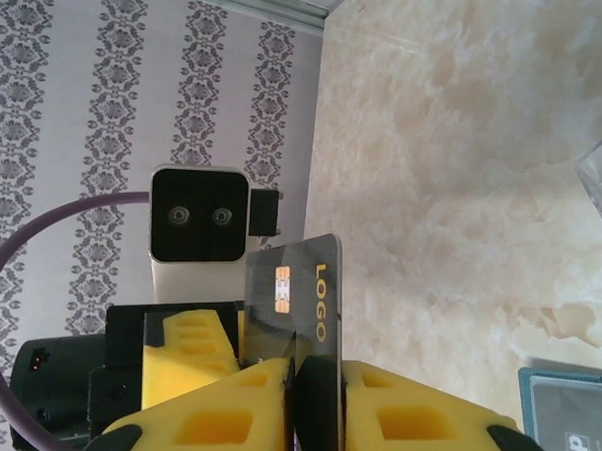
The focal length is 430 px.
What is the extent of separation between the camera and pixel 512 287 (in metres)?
0.334

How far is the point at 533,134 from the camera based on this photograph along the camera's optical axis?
32.7 centimetres

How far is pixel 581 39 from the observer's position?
0.969 feet

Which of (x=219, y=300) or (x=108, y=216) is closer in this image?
(x=219, y=300)

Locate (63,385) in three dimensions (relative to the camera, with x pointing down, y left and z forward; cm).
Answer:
(8.4, 12.5, 22.5)

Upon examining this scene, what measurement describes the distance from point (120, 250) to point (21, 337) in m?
0.196

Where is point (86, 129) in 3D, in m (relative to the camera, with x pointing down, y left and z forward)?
(-0.157, 0.349, 0.696)

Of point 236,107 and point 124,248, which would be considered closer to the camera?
point 124,248

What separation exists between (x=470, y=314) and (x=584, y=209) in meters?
0.136

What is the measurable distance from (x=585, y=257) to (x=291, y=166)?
0.596 m

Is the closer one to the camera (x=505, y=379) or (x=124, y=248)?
(x=505, y=379)

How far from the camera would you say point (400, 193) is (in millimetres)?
494

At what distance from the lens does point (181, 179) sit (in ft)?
0.613

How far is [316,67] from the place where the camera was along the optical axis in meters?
0.831

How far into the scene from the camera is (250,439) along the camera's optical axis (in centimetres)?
6.1

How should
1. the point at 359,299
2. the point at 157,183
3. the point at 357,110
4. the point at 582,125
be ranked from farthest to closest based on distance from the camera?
the point at 357,110 → the point at 359,299 → the point at 582,125 → the point at 157,183

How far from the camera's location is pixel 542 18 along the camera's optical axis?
0.328 meters

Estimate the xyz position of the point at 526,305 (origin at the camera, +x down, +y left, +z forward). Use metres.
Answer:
(0.061, -0.174, 0.320)

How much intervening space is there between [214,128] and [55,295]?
38.2 centimetres

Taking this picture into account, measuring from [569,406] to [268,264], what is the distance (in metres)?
0.261

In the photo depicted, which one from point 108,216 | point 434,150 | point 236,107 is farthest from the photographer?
point 236,107

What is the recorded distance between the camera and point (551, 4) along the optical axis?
1.052 ft

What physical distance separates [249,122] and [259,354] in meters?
0.712
